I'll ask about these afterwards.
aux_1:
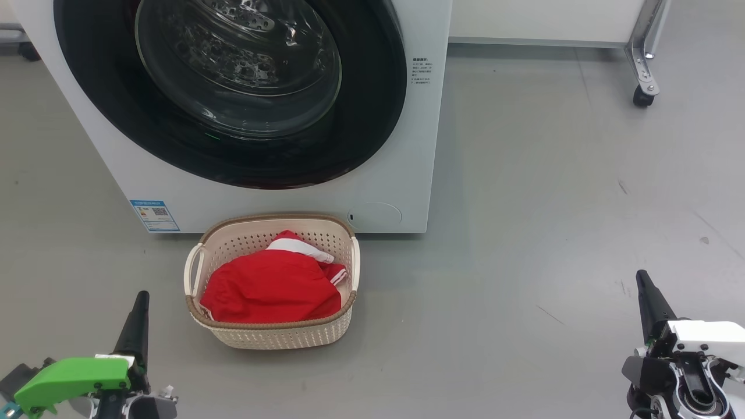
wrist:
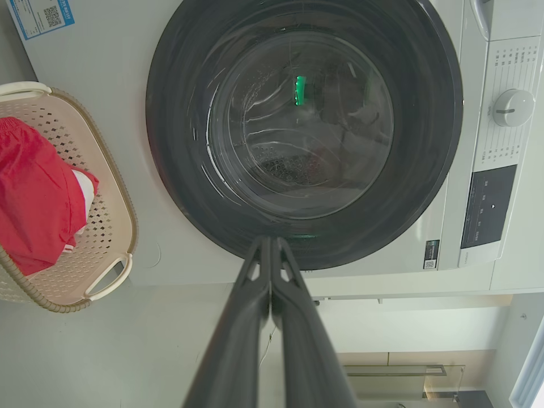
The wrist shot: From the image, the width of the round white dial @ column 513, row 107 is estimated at 5 cm.
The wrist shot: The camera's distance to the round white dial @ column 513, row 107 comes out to 36 cm.
